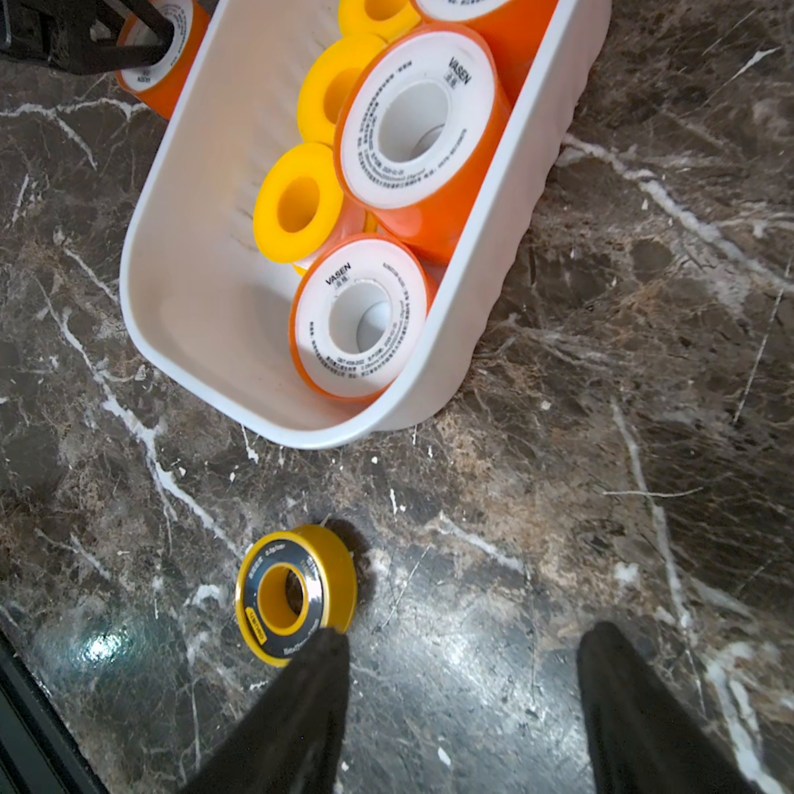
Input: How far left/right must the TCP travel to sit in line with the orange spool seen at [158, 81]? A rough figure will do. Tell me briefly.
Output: Looks like 8 in to the left.
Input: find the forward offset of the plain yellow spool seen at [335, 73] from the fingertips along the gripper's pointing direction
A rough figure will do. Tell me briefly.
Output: 8 in along the approach axis.
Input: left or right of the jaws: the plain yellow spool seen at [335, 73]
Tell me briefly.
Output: Should be left.
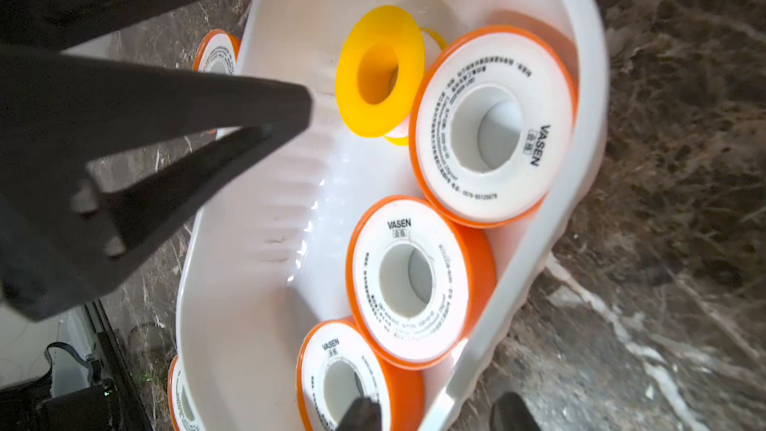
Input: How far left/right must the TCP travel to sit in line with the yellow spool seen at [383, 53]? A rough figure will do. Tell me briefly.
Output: Looks like 1 in to the left.
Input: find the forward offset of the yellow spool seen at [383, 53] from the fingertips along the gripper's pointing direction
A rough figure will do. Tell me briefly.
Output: 5 in along the approach axis.
